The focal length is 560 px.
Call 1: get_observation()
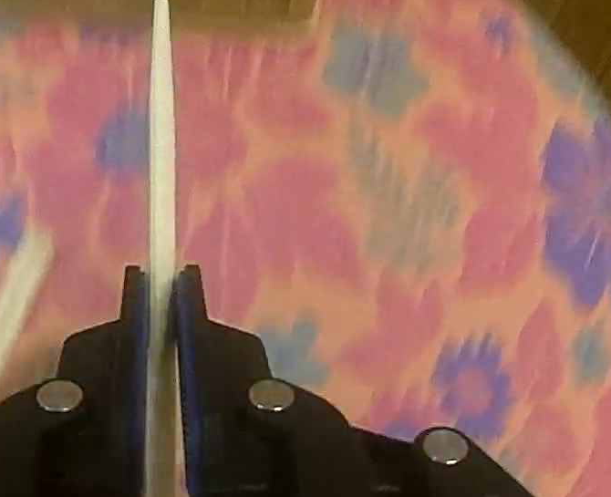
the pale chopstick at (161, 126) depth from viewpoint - 14.2 centimeters
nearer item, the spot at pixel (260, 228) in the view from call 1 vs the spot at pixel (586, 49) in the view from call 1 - The spot at pixel (260, 228) in the view from call 1
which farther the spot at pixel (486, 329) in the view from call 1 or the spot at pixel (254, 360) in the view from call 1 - The spot at pixel (486, 329) in the view from call 1
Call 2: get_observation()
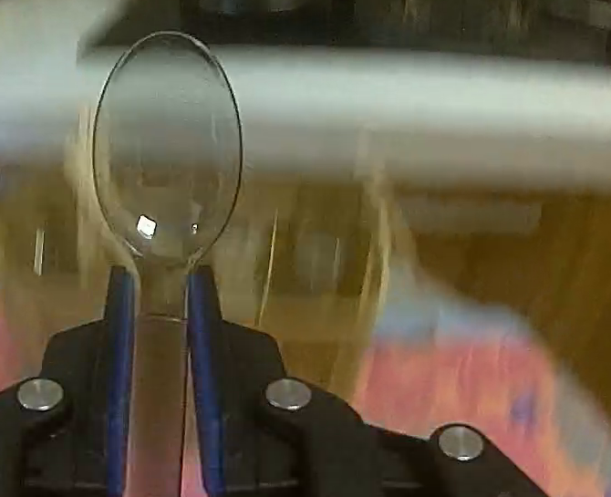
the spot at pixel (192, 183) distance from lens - 14.2 centimeters
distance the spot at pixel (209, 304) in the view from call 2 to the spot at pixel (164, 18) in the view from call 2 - 50.3 centimeters
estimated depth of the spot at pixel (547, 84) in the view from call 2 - 42.5 centimeters
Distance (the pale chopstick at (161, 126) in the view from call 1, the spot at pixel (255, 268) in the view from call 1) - 9.6 centimeters
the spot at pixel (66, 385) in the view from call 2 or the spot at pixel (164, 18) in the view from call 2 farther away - The spot at pixel (164, 18) in the view from call 2
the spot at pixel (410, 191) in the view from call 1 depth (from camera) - 25.7 centimeters
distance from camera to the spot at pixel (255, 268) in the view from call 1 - 22.8 centimeters
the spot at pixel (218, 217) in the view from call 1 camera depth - 23.3 centimeters
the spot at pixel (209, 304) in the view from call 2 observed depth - 11.2 centimeters
